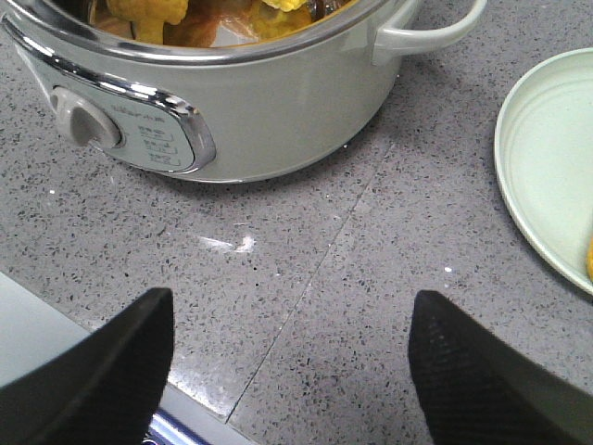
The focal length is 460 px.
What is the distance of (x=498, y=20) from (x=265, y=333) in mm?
324

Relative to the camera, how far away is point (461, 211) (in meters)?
0.324

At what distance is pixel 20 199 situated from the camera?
31.9 centimetres

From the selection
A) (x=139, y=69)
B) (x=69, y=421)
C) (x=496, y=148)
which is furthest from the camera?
(x=496, y=148)

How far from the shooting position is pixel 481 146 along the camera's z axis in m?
0.345

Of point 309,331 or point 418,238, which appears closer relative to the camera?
point 309,331

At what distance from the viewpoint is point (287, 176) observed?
0.331m

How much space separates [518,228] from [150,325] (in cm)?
28.6

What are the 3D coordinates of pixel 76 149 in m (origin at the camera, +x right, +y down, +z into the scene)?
(-0.161, -0.042, 0.335)

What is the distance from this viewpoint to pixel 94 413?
7.4 centimetres

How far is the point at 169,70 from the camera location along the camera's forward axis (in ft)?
0.672

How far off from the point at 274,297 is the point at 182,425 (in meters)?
0.091

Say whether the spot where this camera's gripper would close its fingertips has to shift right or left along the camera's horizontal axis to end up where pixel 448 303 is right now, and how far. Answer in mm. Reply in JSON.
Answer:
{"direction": "right", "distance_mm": 36}

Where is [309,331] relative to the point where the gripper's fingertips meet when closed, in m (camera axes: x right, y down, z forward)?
(0.007, 0.048, 0.169)

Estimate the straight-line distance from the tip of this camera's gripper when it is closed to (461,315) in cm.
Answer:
4.1

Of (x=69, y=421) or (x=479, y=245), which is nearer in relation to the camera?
(x=69, y=421)

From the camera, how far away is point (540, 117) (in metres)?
0.343

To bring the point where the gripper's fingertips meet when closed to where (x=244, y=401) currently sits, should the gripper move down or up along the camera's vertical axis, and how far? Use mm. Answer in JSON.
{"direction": "down", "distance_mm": 85}

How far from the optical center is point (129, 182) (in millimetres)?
326

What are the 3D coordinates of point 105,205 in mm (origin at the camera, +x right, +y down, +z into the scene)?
(-134, -2, 319)

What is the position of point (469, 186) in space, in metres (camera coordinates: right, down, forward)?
(0.123, -0.015, 0.331)

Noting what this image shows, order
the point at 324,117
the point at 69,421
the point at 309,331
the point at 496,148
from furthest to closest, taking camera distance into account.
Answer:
1. the point at 496,148
2. the point at 309,331
3. the point at 324,117
4. the point at 69,421

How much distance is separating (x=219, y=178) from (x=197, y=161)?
2.7 cm

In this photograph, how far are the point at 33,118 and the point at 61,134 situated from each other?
0.136 meters

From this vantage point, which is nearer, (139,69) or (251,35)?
(139,69)

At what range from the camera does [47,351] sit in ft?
0.911

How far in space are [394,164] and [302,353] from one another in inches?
5.89
